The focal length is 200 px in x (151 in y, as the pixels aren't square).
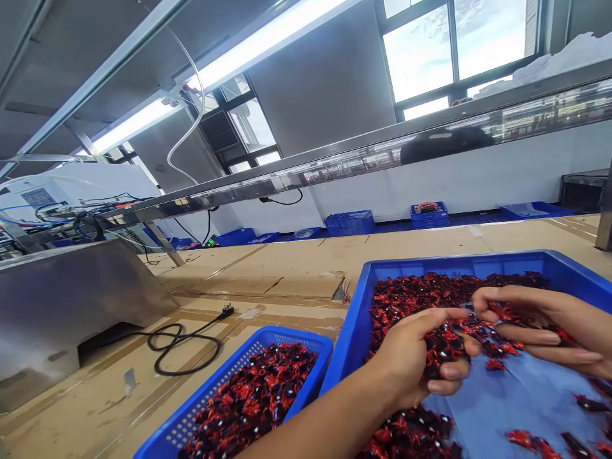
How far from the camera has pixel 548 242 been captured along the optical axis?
0.578 meters

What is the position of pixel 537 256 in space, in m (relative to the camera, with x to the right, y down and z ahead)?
(0.531, 0.084, 0.382)

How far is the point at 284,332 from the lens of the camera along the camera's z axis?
1.458ft

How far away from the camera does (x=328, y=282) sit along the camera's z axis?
72.1 cm

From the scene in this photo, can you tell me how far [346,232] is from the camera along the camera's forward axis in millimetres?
2790

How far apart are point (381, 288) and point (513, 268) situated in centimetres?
32.2

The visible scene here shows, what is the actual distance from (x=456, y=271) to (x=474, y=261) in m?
0.060

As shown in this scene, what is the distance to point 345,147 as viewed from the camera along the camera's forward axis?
247 millimetres

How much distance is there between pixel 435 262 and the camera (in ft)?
1.569

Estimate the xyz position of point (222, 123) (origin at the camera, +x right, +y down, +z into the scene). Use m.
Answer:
(-1.165, -1.997, 3.054)

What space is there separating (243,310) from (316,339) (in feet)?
1.332

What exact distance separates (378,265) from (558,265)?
1.248ft

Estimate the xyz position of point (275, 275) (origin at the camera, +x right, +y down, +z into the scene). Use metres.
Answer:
(-0.132, 0.276, 0.916)

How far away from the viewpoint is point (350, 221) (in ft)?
9.133

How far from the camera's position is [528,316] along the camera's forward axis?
180 millimetres

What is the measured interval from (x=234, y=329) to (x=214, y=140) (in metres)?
3.888

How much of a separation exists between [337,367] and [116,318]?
91.8 cm

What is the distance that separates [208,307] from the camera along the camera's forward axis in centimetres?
80.8
